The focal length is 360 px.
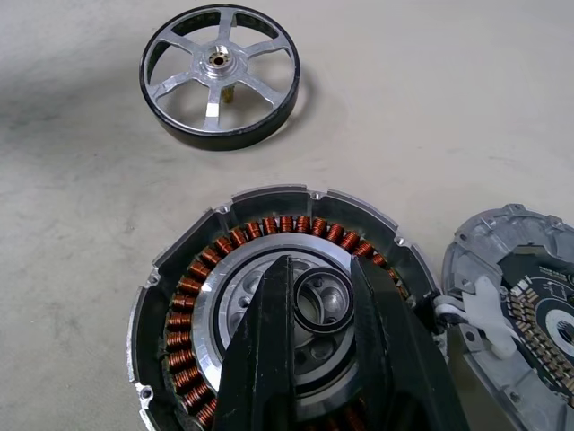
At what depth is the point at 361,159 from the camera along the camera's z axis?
0.548 feet

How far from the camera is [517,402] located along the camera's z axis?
0.083 metres

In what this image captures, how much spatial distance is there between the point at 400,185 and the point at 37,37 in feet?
0.788

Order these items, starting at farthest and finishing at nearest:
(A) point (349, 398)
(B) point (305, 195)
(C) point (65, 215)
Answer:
(C) point (65, 215), (B) point (305, 195), (A) point (349, 398)

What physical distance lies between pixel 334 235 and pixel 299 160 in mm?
65

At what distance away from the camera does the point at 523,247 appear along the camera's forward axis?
115 mm

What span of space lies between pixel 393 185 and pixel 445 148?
37 millimetres

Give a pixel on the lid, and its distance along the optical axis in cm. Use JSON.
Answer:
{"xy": [529, 296], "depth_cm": 10.6}

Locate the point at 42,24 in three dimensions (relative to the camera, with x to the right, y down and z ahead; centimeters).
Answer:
(-15.8, -12.5, 23.1)

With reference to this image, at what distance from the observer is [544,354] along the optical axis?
0.097m

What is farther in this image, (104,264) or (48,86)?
(48,86)

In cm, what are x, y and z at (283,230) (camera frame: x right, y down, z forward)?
(0.1, 0.5, 11.1)

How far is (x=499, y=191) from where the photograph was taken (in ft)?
0.508

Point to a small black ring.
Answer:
(301,314)

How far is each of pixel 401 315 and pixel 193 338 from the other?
5.9 cm

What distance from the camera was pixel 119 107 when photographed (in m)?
0.190

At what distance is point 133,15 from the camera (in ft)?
0.765

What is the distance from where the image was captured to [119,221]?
0.153 metres
